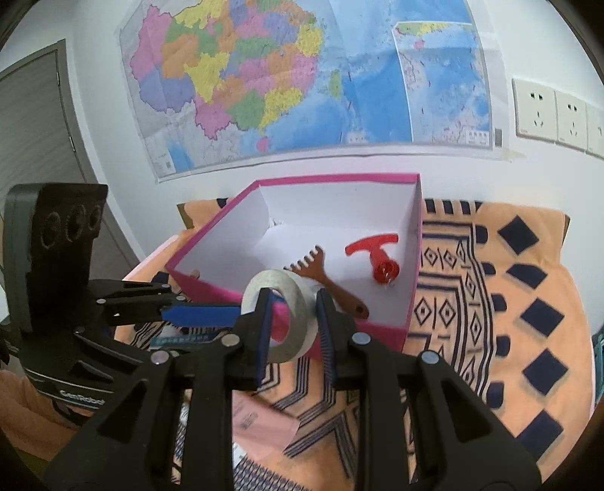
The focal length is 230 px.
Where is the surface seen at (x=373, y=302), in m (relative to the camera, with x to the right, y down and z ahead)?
(0.099, 0.081, 0.268)

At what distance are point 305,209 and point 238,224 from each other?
0.124 meters

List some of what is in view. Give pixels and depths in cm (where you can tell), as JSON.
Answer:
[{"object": "orange patterned cloth", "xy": [509, 301]}, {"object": "tape roll", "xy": [295, 320], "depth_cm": 11.6}]

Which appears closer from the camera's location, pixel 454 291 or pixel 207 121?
pixel 454 291

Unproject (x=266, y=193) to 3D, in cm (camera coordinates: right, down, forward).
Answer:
(-5.1, -8.3, 43.8)

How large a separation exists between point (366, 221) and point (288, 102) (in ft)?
0.794

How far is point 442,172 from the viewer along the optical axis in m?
0.294

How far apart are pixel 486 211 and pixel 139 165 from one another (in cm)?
103.6

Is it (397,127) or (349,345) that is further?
(397,127)

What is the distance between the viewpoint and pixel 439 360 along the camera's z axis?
0.060 metres

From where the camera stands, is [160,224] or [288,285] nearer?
[288,285]

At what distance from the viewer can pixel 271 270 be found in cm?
13.5

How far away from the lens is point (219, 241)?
14.31 inches

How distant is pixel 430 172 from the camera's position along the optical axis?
1.000ft

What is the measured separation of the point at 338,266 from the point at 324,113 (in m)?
0.244

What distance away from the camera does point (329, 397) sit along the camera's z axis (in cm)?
18.9

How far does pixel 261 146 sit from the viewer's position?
1.425 feet

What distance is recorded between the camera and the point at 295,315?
11.7 centimetres
